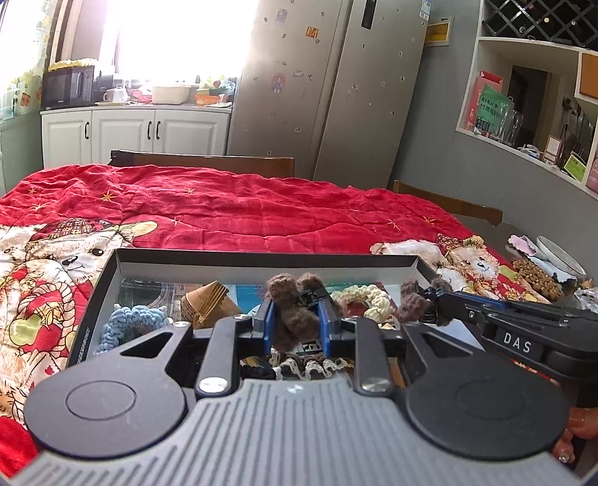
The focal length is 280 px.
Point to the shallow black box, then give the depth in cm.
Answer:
[261,258], 24.8 cm

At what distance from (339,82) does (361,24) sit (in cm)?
34.3

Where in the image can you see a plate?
[560,254]

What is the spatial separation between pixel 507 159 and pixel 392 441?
121.8cm

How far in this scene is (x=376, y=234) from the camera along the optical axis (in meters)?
0.42

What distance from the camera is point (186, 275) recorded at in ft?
0.75

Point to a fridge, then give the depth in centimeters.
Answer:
(329,86), 119.7 centimeters

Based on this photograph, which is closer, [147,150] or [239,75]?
[239,75]

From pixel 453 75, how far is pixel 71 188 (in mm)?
1571

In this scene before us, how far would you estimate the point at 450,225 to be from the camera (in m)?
0.52

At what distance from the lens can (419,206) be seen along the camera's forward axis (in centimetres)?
58.4

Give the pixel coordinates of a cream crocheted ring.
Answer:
(366, 297)

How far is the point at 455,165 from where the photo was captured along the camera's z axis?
3.715 feet

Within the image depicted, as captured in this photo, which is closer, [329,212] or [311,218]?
[311,218]

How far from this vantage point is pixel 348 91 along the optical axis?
1226mm

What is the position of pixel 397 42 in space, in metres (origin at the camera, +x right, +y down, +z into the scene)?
(0.530, -1.023, 1.120)

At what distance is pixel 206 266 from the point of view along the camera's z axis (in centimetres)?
23.4

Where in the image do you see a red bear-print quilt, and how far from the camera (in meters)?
[224,209], 0.388 meters

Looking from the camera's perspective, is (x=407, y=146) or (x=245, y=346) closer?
(x=245, y=346)

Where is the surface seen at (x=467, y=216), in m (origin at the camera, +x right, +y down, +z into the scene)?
(0.499, -0.062, 0.702)

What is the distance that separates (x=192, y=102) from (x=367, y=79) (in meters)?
1.05

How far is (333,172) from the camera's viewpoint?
1426 mm

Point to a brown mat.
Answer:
[534,276]
